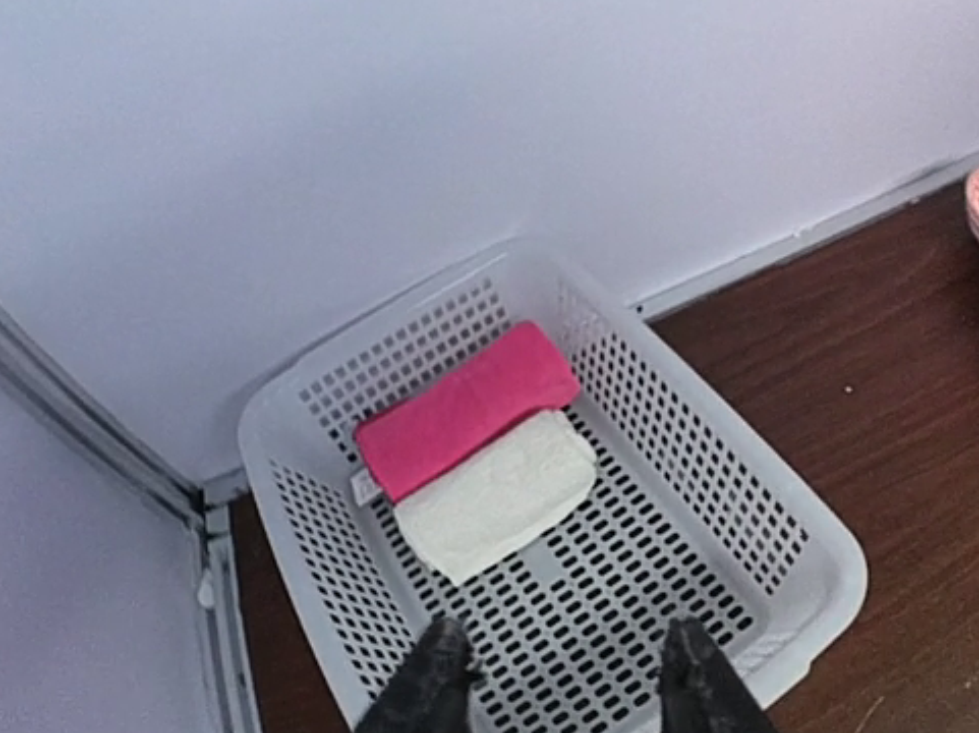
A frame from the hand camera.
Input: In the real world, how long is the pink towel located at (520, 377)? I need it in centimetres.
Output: 15.4 centimetres
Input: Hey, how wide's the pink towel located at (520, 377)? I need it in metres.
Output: 0.055 metres
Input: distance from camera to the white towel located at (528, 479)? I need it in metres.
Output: 0.431 metres
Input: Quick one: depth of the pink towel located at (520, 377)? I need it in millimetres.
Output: 462 millimetres
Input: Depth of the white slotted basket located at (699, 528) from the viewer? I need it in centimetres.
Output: 42.0 centimetres
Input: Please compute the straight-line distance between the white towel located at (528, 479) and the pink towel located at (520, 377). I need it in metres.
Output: 0.070 metres
